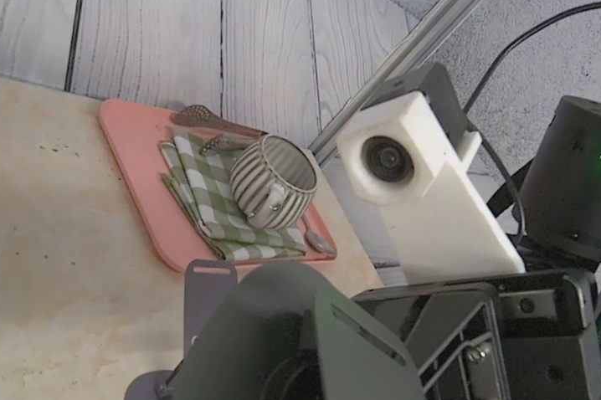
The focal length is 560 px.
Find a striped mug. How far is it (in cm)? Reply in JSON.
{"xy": [272, 176], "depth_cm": 62.6}
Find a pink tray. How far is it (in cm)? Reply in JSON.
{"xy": [138, 127], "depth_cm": 63.8}
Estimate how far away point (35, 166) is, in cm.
51.4
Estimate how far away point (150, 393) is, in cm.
46.5
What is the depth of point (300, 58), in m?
0.764
